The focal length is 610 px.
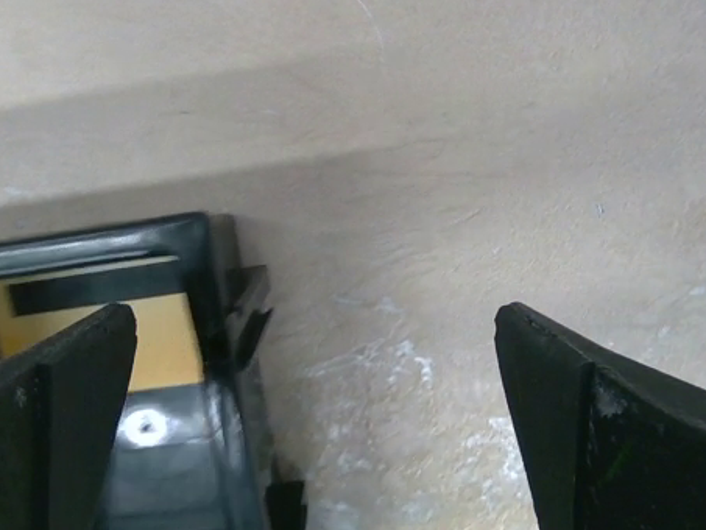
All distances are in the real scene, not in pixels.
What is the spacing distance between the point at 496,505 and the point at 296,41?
19.8cm

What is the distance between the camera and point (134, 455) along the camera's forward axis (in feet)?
0.815

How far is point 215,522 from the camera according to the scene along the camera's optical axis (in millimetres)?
255

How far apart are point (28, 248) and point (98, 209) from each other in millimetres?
79

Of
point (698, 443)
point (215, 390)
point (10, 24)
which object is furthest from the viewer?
point (10, 24)

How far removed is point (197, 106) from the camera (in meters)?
0.221

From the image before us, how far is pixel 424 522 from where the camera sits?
255 mm

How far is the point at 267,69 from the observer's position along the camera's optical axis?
21.8 centimetres

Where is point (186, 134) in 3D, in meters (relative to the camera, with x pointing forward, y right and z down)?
(0.223, -0.062, -0.048)

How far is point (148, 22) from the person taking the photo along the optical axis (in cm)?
21.4

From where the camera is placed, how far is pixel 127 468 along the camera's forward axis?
9.83 inches

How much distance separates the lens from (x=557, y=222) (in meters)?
0.229

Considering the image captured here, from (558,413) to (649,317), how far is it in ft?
0.468

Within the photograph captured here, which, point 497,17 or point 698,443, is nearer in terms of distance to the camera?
point 698,443

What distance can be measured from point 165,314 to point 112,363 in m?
0.098

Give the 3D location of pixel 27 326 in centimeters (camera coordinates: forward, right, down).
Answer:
(22.8, -12.5, 2.4)

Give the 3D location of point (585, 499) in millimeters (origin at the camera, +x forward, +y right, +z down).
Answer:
(105, 39, 39)

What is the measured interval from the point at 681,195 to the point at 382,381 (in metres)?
0.130

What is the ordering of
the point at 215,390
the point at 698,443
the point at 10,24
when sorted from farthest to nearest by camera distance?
the point at 10,24, the point at 215,390, the point at 698,443

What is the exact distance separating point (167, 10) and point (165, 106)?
0.111ft

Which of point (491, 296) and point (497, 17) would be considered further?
point (491, 296)

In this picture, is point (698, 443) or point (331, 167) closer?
point (698, 443)

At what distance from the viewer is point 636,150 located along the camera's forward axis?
0.224m
